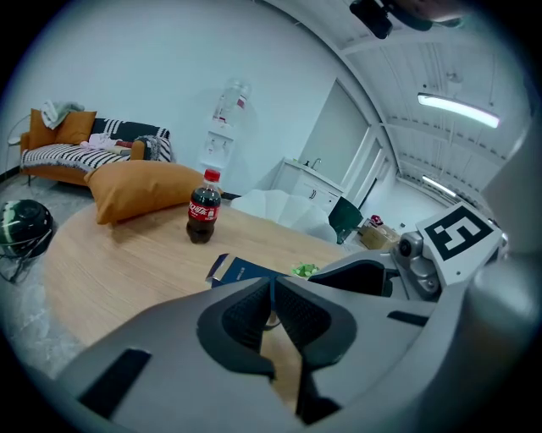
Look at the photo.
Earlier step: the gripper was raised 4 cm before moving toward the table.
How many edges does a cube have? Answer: 12 edges
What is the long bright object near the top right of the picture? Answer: It is a ceiling light.
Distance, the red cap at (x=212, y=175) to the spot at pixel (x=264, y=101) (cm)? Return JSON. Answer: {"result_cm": 159}
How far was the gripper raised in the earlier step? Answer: The gripper was raised 4 cm.
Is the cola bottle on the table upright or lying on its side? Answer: Upright
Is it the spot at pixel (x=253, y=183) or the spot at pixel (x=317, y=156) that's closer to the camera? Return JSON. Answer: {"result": "spot at pixel (x=253, y=183)"}
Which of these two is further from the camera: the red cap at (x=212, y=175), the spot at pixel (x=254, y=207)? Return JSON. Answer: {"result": "spot at pixel (x=254, y=207)"}
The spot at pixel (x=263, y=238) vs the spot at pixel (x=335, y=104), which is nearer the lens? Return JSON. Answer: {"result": "spot at pixel (x=263, y=238)"}
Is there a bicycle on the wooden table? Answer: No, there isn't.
